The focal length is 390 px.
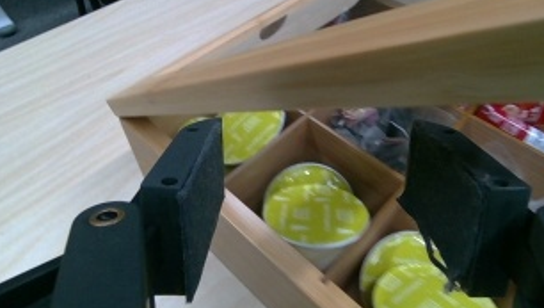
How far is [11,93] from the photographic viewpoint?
0.351 meters

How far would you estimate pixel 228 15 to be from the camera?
1.410 feet

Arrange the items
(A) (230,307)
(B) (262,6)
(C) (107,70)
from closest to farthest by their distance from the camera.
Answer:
(A) (230,307) → (C) (107,70) → (B) (262,6)

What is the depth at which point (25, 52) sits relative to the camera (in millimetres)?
388

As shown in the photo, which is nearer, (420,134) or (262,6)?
(420,134)

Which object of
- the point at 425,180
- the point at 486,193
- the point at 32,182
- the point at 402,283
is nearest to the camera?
the point at 486,193

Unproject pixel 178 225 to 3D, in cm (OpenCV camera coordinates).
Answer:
(-1.7, 1.3, 7.2)

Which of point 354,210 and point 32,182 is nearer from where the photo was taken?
point 354,210

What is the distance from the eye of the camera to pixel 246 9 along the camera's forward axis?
43.5 cm

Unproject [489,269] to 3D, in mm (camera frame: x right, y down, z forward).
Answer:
(42, 22, 75)

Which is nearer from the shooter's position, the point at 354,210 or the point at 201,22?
the point at 354,210

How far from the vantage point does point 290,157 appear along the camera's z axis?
0.234 m

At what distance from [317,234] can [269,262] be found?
0.026 meters

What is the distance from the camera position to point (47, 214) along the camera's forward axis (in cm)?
27.5

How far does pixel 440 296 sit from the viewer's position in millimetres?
175

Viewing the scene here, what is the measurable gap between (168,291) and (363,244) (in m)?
0.133

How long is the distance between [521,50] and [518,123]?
211 millimetres

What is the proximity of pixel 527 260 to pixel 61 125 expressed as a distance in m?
0.343

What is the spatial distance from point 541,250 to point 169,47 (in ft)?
1.256

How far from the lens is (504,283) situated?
75 mm

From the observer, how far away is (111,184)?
28.9 centimetres

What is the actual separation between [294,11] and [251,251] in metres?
0.185

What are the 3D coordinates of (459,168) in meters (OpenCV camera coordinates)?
(0.038, 0.003, 0.078)
